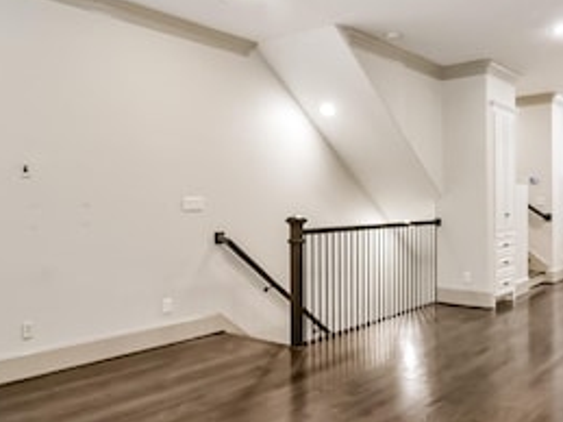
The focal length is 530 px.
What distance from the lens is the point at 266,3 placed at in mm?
4472

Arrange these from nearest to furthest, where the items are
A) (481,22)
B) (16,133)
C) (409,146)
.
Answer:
1. (16,133)
2. (481,22)
3. (409,146)

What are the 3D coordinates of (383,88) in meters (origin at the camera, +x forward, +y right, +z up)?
(5.55, 1.12, 1.31)

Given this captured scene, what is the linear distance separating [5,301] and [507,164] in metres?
5.71

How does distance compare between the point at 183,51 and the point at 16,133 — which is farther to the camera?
the point at 183,51

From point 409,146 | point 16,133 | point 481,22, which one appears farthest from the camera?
point 409,146

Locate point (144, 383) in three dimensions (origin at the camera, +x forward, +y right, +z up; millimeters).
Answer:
(3981, -941, -1228)

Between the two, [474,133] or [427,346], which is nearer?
[427,346]

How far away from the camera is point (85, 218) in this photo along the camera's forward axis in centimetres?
444

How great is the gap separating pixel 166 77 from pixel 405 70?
2.70 meters

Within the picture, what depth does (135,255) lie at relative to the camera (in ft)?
15.5

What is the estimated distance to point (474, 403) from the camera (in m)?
3.37

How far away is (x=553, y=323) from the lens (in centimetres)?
547

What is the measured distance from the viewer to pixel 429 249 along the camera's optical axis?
6.76 m

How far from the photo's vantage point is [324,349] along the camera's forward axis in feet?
15.8

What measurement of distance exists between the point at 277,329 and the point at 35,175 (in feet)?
9.79

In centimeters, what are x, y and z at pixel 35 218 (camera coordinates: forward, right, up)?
(418, -178, -5)

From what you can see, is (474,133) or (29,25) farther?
(474,133)

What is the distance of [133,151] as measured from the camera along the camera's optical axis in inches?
186

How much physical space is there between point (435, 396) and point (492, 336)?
1809 millimetres

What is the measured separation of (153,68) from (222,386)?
278 centimetres

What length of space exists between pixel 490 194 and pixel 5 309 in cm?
511

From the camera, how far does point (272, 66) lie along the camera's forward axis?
5820 mm
